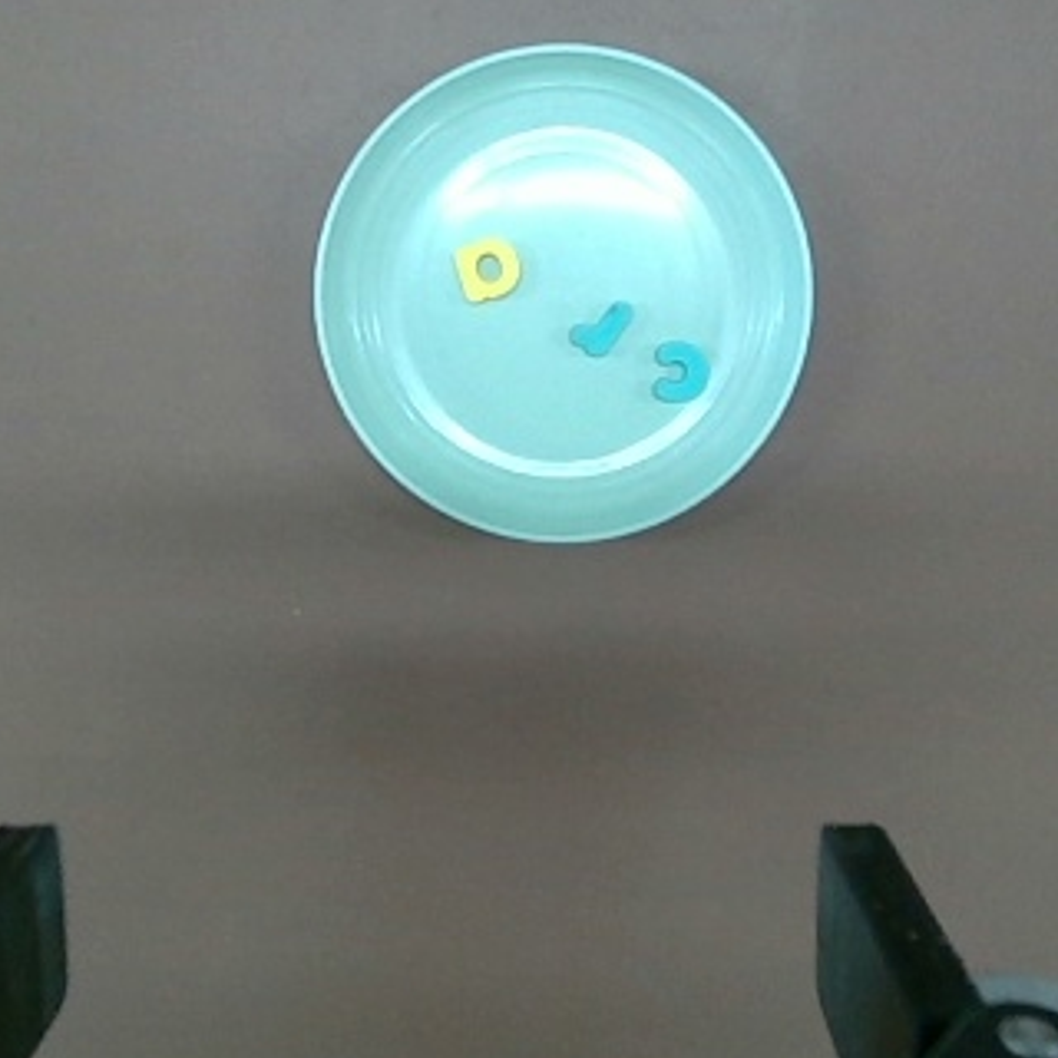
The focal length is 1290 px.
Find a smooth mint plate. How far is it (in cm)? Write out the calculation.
Location: (563, 252)
Edge pixels: (315, 294), (811, 294)
Span in pixels = 811 − 315 = 496 px
True span ≈ 19.7 cm
Distance from the camera = focal length × true span / span in pixels = 1290 × 19.7 / 496 = 51.2 cm
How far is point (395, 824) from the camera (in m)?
0.55
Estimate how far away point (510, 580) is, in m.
0.54
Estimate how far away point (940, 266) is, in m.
0.53
